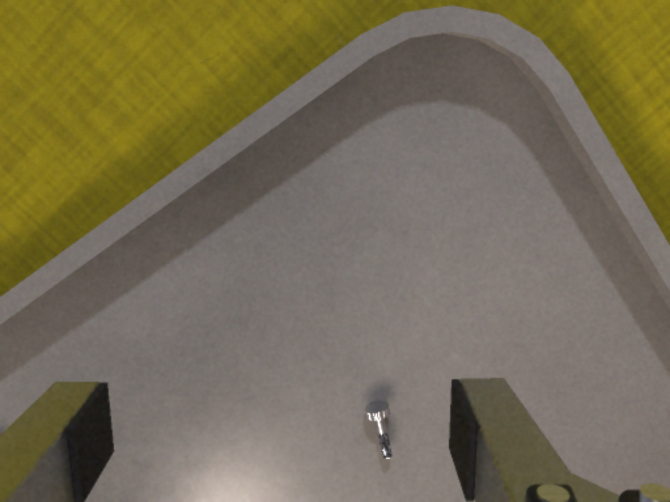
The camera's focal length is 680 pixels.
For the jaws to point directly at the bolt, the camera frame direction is down.
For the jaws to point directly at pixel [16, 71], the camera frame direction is up.
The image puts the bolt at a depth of 25.8 cm.
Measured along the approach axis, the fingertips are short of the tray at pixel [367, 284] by 11.0 cm.
